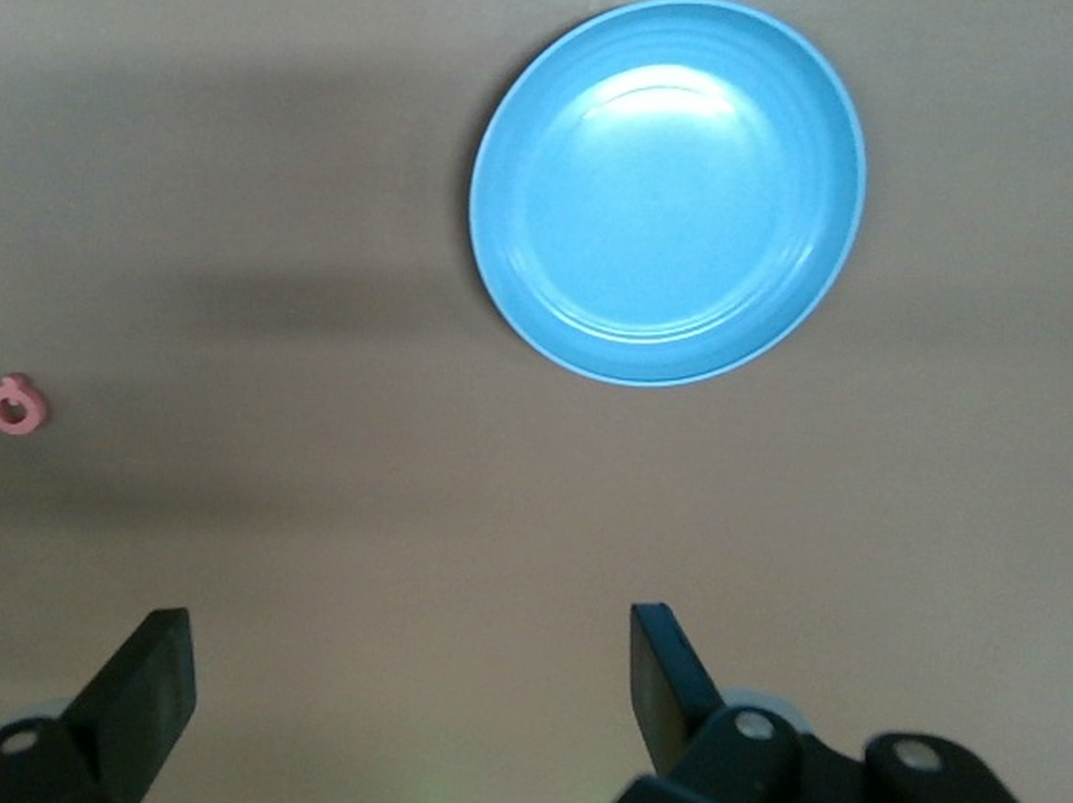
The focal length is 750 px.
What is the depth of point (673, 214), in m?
0.395
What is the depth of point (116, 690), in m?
0.117
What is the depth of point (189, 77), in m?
0.377
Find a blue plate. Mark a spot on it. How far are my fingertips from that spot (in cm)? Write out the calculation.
Where the fingertips would meet: pixel (412, 615), depth ≈ 16.4 cm
Blue plate: pixel (670, 187), depth ≈ 39.0 cm
Ahead = object depth - fingertip depth = 39.0 - 16.4 = 22.6 cm
Right of the fingertips ≈ 12.0 cm
Down from the fingertips ≈ -14.3 cm
Total distance = √(ahead² + right² + down²) = √(22.6² + 12.0² + (-14.3)²) = 29.3 cm
